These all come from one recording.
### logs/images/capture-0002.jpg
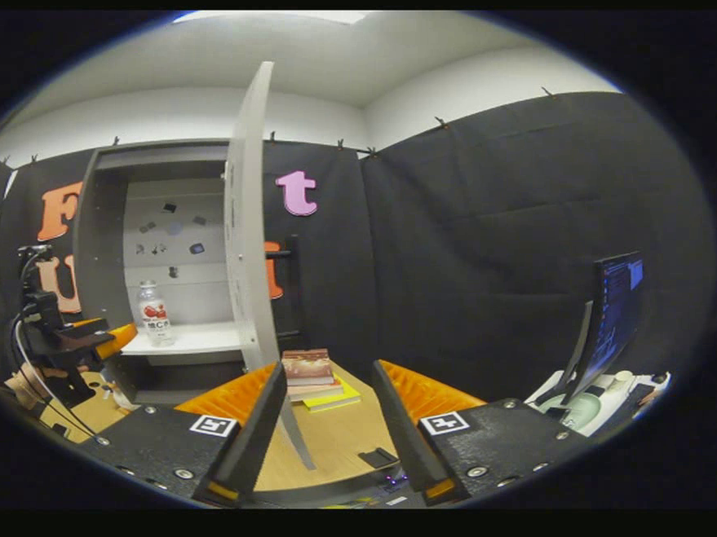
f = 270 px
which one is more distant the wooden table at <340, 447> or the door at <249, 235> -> The wooden table.
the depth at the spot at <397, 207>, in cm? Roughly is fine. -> 124 centimetres.
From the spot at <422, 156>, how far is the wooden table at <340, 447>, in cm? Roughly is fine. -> 129 centimetres.
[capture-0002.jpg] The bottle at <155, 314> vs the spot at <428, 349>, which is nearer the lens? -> The bottle at <155, 314>.
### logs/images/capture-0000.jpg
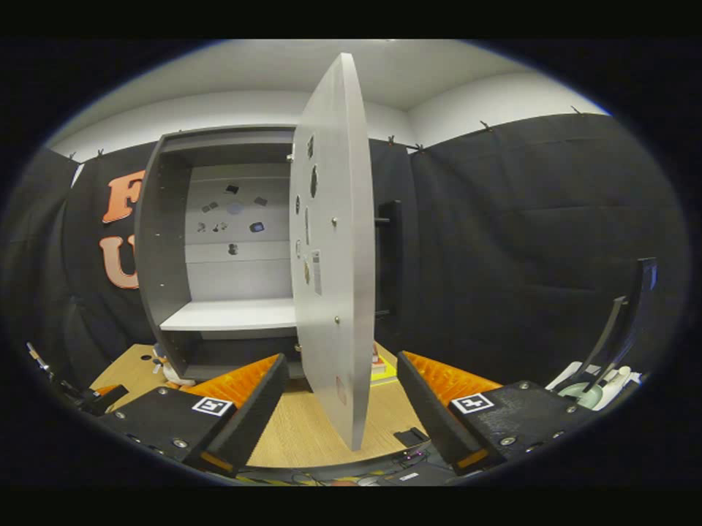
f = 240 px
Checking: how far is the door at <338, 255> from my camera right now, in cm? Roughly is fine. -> 18 centimetres.
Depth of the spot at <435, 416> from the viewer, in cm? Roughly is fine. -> 7 centimetres.
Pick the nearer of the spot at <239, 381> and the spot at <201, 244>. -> The spot at <239, 381>.
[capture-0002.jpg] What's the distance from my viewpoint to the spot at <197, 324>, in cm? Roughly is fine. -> 75 centimetres.
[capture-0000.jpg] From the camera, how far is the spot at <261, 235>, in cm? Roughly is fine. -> 76 centimetres.
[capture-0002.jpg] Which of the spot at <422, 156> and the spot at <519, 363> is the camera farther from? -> The spot at <422, 156>.
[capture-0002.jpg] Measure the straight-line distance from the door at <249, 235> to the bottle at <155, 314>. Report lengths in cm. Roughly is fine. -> 62 centimetres.
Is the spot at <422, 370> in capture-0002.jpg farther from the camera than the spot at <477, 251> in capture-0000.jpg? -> Yep.
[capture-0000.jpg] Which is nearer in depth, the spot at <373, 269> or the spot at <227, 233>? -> The spot at <373, 269>.
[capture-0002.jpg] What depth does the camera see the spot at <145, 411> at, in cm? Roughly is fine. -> 6 centimetres.
